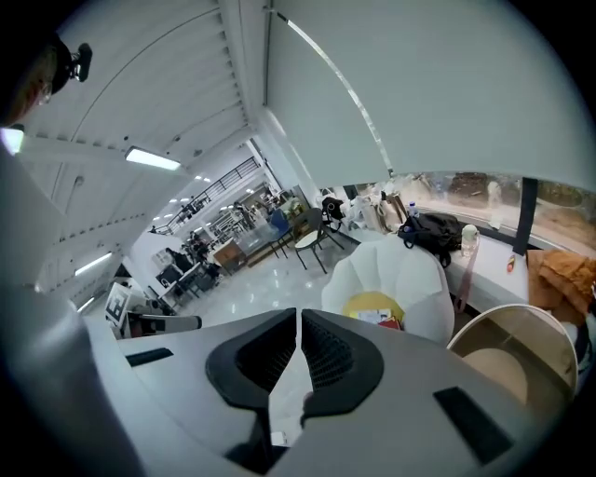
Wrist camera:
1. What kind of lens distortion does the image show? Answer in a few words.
Wide, fisheye-style distortion
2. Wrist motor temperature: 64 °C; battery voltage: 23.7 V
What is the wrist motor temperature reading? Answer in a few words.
64 °C
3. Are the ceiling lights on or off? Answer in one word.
On
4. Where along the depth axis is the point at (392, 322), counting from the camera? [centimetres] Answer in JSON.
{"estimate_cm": 58}
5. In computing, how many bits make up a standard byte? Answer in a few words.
Eight bits
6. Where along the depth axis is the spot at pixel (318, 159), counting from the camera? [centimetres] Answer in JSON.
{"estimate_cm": 176}
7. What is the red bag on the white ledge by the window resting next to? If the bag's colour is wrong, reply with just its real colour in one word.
Black
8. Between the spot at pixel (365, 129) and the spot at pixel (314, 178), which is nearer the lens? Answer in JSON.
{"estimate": "spot at pixel (365, 129)"}
